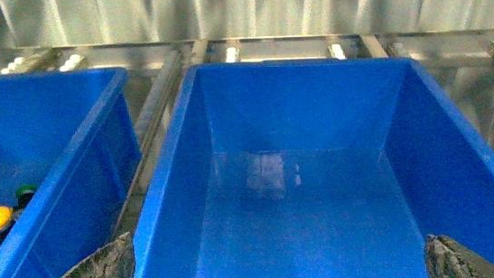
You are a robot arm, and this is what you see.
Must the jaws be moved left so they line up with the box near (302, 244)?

nope

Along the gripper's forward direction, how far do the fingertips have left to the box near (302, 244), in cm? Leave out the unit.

30.8

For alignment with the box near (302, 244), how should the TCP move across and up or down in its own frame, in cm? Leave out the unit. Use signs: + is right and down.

6.8, 27.6

